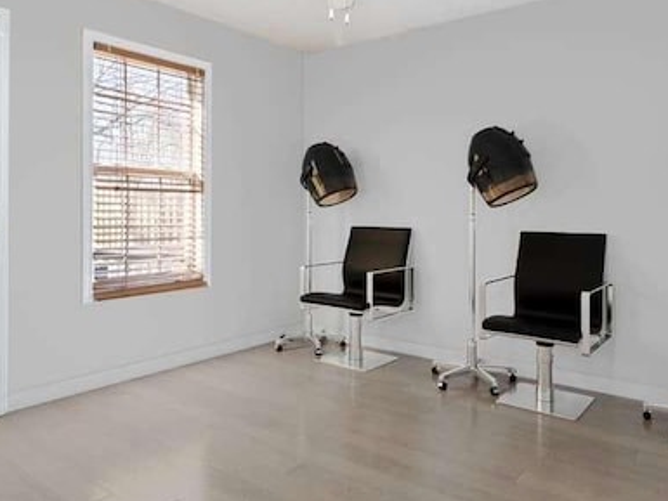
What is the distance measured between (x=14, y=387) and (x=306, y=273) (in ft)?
6.61

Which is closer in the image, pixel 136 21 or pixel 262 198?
pixel 136 21

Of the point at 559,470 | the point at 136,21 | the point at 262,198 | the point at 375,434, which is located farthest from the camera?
the point at 262,198

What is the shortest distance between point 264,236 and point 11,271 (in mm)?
1915

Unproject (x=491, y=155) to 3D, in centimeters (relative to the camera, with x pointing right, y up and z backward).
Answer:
(101, 61, -345)

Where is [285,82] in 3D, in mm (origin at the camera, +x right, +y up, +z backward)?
(-415, 1484, -4886)

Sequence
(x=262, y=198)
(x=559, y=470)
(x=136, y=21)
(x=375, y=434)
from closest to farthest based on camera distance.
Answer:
(x=559, y=470), (x=375, y=434), (x=136, y=21), (x=262, y=198)

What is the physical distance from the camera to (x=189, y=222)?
429 cm

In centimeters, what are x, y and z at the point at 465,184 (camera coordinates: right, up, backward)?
(98, 49, -401)

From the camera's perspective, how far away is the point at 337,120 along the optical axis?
15.7 feet

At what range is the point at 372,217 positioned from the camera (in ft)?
15.2

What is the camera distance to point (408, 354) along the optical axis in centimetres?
441

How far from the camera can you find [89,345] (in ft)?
12.1

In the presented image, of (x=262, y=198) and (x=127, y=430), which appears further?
(x=262, y=198)

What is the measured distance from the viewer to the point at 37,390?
11.3ft

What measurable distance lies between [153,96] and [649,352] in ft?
12.1

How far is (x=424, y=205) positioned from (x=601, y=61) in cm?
159

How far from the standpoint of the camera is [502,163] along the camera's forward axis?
3428mm

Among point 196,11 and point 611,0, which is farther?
point 196,11

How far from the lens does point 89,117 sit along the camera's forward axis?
361 cm

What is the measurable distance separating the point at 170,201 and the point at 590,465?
3175 millimetres

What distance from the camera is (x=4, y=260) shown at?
10.8 ft

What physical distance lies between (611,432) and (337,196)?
8.83 ft
